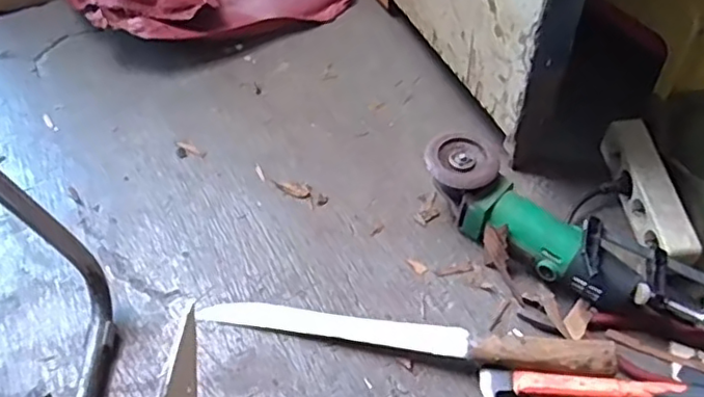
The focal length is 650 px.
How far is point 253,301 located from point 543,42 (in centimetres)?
42.1

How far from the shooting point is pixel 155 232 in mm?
786

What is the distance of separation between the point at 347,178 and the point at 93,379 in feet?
1.219

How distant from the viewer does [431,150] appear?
2.441 ft

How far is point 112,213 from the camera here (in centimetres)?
80.3

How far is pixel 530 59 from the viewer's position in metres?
0.695

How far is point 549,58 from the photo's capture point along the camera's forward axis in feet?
2.302

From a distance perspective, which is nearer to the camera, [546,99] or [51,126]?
[546,99]

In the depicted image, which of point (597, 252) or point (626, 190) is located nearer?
point (597, 252)

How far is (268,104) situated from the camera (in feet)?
2.970

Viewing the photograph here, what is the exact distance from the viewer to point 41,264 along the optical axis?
0.760 m

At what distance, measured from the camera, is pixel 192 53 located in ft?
3.161

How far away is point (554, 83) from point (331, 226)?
0.308 metres

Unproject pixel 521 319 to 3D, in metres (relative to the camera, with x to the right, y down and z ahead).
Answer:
(0.187, 0.134, 0.714)

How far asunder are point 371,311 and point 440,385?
10.8 cm

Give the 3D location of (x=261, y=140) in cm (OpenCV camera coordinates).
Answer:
(-12.2, -7.8, 87.1)

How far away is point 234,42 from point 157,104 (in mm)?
155

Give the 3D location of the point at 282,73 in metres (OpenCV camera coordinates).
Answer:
(-0.100, -0.181, 0.937)

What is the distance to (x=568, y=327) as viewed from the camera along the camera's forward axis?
27.39 inches

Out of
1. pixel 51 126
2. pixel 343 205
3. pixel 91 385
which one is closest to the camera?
pixel 91 385

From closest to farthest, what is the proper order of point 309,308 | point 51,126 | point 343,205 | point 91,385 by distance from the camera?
point 91,385 → point 309,308 → point 343,205 → point 51,126

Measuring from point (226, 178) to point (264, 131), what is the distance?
9.1 cm

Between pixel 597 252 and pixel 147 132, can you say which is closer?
pixel 597 252
